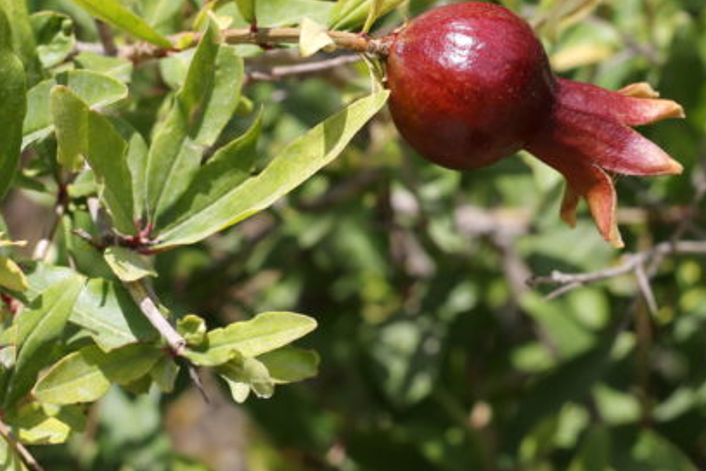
**Question:** I'm curious how long the unripe pomegranate located at [518, 108] is.
**Answer:** ~6.1 cm

**Question:** Compute the depth of the unripe pomegranate located at [518, 108] in camera coordinates.
**Answer:** ~37.8 cm

